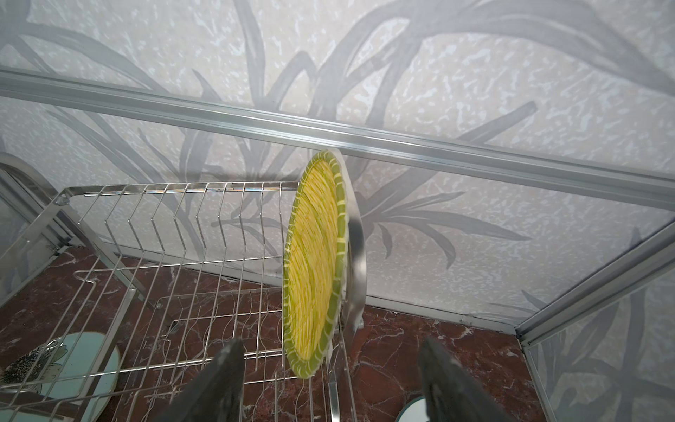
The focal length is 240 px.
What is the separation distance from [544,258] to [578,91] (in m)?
0.284

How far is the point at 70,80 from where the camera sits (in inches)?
13.35

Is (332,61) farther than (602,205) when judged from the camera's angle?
No

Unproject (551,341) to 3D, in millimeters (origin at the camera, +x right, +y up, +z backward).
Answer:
(482, -260, -513)

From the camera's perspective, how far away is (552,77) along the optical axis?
0.259 metres

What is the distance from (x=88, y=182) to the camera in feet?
1.642

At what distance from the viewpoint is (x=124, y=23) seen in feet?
0.961

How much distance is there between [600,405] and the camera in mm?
411

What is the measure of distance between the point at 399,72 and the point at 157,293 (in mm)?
636

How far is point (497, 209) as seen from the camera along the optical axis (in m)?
0.381

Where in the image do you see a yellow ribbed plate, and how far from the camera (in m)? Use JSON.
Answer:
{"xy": [314, 263], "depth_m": 0.239}

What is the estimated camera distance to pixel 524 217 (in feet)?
1.255

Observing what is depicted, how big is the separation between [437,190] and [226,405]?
37.5 centimetres

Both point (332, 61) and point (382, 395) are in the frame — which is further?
point (382, 395)

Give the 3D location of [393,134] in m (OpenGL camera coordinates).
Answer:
(0.084, 0.094, -0.306)

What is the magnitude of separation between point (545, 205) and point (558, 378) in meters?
0.380

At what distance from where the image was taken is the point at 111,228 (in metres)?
0.601

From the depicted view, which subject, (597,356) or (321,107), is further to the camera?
(597,356)
